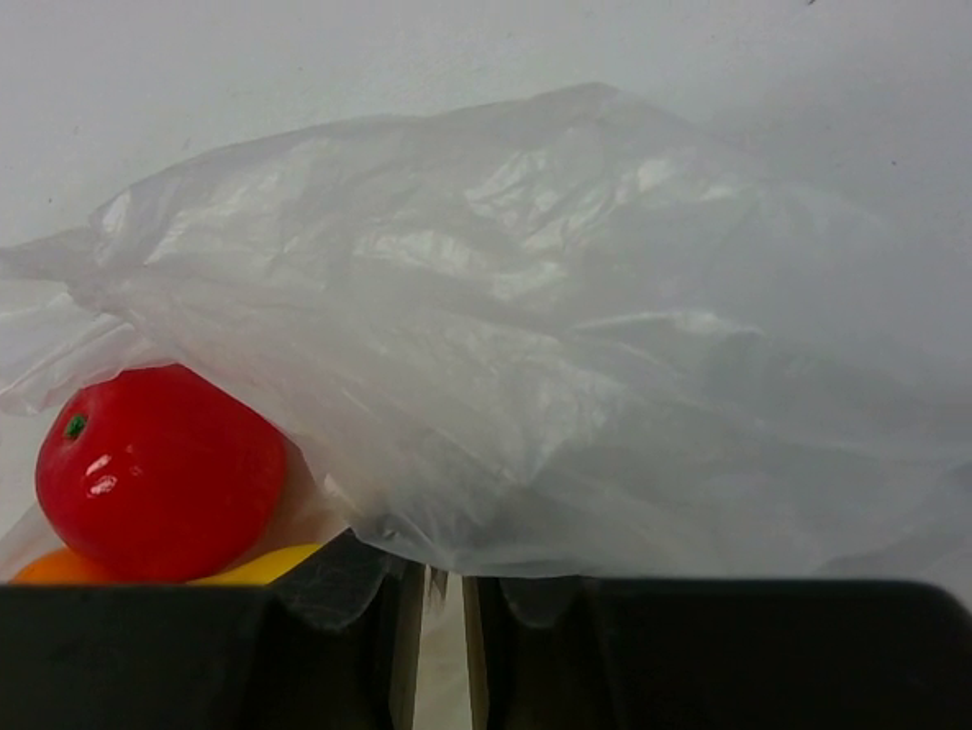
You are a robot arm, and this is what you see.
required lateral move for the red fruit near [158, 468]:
left
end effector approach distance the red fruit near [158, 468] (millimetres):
30
